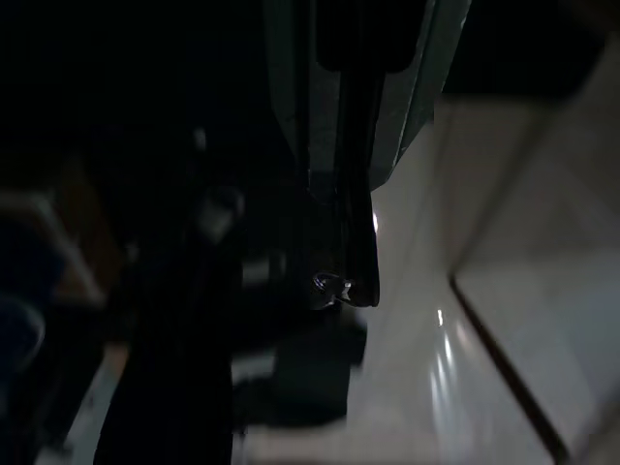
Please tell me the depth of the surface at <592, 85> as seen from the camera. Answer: 88.6 cm
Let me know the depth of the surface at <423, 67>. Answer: 6.7 cm
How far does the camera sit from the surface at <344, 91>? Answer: 6.7 cm
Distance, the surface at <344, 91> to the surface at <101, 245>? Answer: 104.8 cm
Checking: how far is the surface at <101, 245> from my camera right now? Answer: 96.6 cm
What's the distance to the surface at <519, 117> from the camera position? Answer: 93.3 cm
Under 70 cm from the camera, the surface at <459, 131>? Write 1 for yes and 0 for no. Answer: 0
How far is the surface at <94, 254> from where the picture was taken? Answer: 94.1 cm
